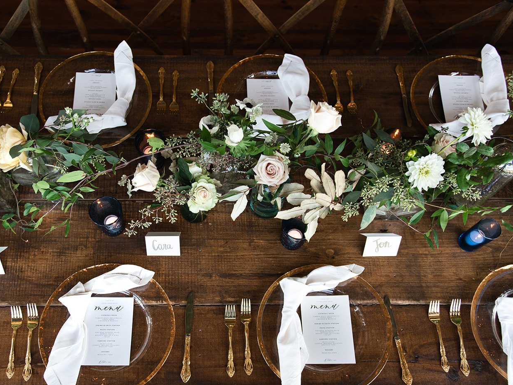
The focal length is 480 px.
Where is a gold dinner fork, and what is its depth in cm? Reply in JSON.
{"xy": [31, 327], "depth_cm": 120.6}
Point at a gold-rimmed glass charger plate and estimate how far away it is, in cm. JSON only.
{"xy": [141, 345], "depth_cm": 118.2}
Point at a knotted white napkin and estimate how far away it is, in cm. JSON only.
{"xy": [77, 328], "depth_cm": 116.8}
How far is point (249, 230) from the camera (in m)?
1.31
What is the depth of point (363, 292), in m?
1.24
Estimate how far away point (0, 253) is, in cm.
127.7
